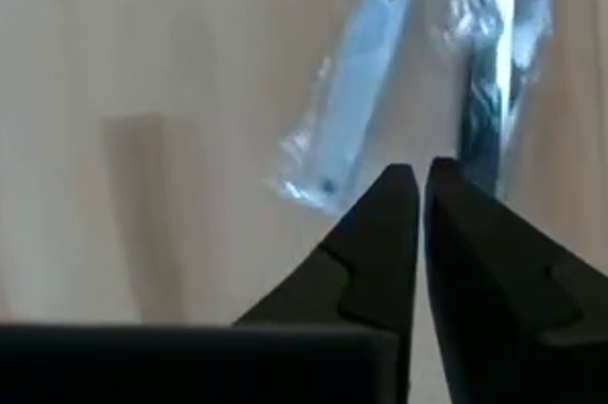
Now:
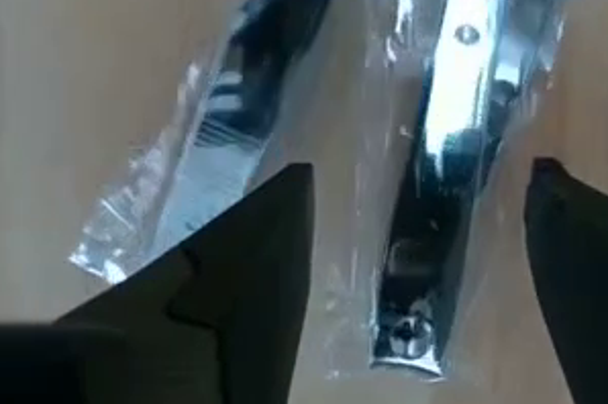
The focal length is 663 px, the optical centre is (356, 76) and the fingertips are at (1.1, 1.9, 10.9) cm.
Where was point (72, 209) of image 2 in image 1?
[262, 151]
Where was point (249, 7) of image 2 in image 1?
[353, 26]
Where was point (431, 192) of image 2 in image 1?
[481, 125]
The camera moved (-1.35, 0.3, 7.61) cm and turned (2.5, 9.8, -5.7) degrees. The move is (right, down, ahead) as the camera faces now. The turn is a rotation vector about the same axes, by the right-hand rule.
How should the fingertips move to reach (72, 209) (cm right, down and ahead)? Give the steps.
In image 1: (262, 151)
Lens distortion: small
Corrected for the turn = (262, 151) rotated by (-2.5, -9.8, 5.7) degrees = (133, 168)
Shift in x = 133 − 72 = 61 px
Pixels from centre = 133 − 356 = -223 px
Depth = (focal length × move right − pixels from centre × move ahead) ÷ shift = (663 × (-1.35) − (-223) × 7.61) ÷ 61 = (-895.05 − (-1697.03)) ÷ 61 = 801.98 ÷ 61 = 13.1 cm
Right of the camera = (x − centre x) × depth ÷ focal length = (72 − 356) × 13.1 ÷ 663 = -5.6 cm
Down from the camera = (y − centre y) × depth ÷ focal length = (209 − 76) × 13.1 ÷ 663 = 2.6 cm
From the fingertips = (right, down, depth) − fingertips = (-5.6, 2.6, 13.1) − (1.1, 1.9, 10.9) = (-6.7, 0.7, 2.2) cm
Between the fingers? no
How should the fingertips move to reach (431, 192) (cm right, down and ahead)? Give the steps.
In image 1: (481, 125)
Lens distortion: small
Corrected for the turn = (481, 125) rotated by (-2.5, -9.8, 5.7) degrees = (360, 160)
Shift in x = 360 − 431 = -71 px
Pixels from centre = 360 − 356 = 4 px
Depth = (focal length × move right − pixels from centre × move ahead) ÷ shift = (663 × (-1.35) − 4 × 7.61) ÷ (-71) = (-895.05 − 30.44) ÷ (-71) = -925.49 ÷ (-71) = 13.0 cm
Right of the camera = (x − centre x) × depth ÷ focal length = (431 − 356) × 13.0 ÷ 663 = 1.5 cm
Down from the camera = (y − centre y) × depth ÷ focal length = (192 − 76) × 13.0 ÷ 663 = 2.3 cm
From the fingertips = (right, down, depth) − fingertips = (1.5, 2.3, 13.0) − (1.1, 1.9, 10.9) = (0.4, 0.4, 2.1) cm
Between the fingers? no
